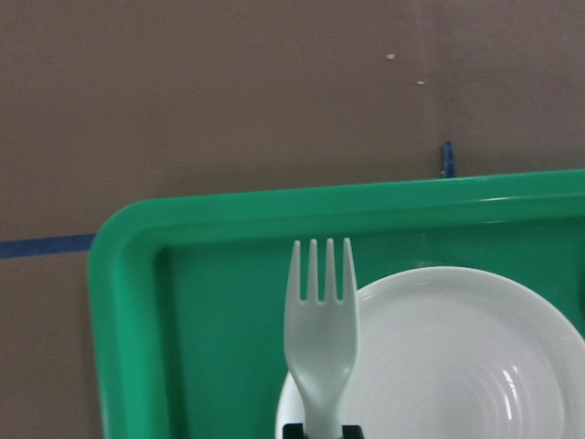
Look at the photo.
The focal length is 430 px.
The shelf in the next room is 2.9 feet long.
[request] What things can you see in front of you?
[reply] A fork, a white plate, a green tray and a brown surface.
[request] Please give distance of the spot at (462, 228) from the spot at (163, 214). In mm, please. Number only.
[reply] 176
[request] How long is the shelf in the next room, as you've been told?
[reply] The shelf in the next room is 2.9 feet long.
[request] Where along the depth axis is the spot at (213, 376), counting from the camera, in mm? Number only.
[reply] 252
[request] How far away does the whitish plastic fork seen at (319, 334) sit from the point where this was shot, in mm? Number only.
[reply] 149
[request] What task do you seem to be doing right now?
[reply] I seem to be holding a fork over a green tray, either picking it up or putting it down.
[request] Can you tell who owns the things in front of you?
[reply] No, I can't tell who owns them from this photo.
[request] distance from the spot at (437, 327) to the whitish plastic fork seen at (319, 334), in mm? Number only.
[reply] 127
